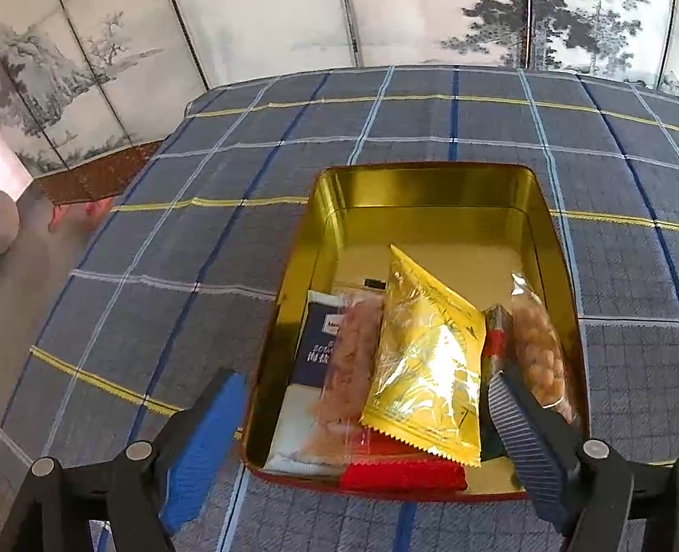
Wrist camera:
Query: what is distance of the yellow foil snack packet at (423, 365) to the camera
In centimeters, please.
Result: 14.7 centimetres.
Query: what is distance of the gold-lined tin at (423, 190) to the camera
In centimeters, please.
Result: 30.0 centimetres.
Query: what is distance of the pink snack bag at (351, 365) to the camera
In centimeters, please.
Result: 17.3 centimetres.
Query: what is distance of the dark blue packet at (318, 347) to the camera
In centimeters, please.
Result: 21.6 centimetres.
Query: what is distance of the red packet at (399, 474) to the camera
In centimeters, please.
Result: 15.9 centimetres.
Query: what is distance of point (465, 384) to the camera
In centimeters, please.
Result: 15.7 centimetres.
